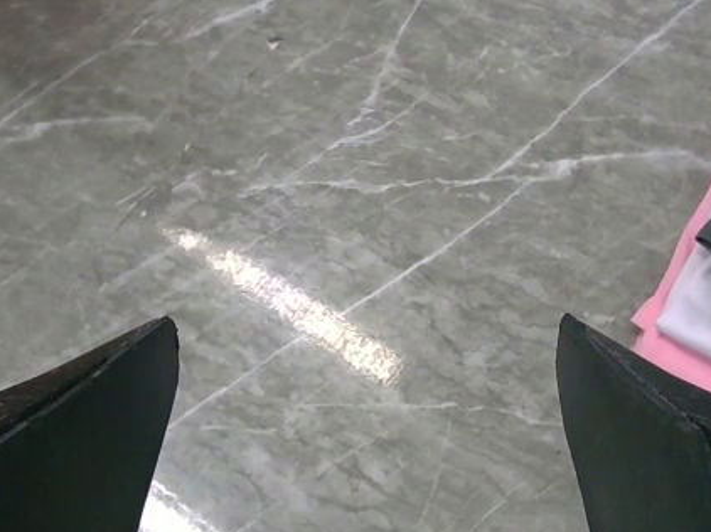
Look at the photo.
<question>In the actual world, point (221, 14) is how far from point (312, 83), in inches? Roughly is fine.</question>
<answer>about 4 inches</answer>
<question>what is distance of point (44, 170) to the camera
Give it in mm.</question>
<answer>about 488 millimetres</answer>
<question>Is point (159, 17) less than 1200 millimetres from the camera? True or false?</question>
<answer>true</answer>
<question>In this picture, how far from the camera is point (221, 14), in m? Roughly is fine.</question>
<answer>about 0.52 metres</answer>
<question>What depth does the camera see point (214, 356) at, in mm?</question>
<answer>about 415 millimetres</answer>
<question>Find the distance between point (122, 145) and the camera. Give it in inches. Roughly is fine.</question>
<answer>about 19 inches</answer>
